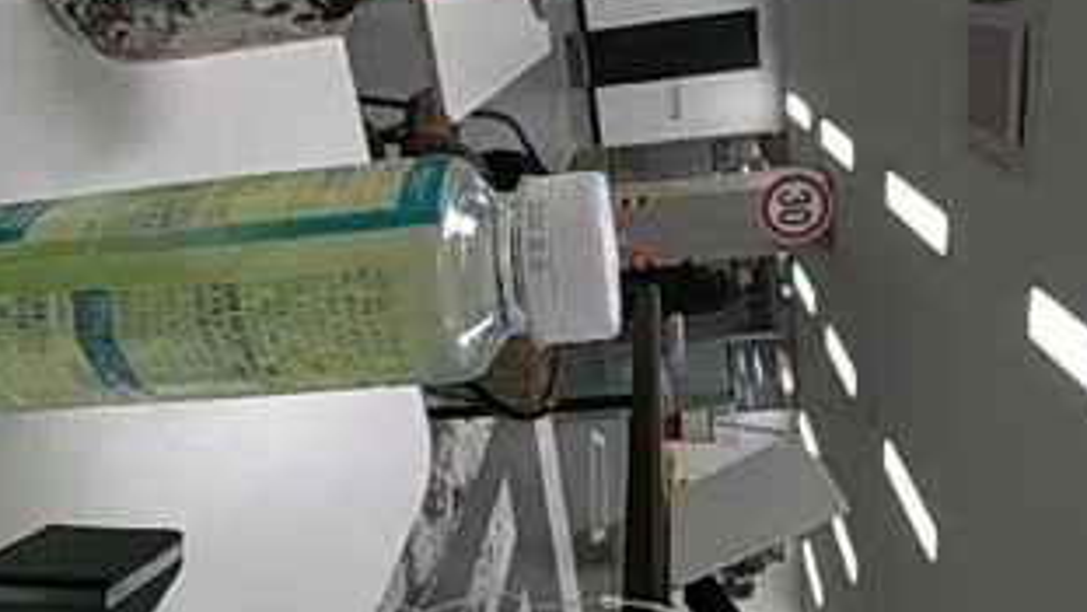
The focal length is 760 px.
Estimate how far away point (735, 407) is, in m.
7.727
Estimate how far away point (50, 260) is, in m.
0.176
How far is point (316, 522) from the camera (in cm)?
39.7
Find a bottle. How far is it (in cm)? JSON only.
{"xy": [340, 278], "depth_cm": 16.1}
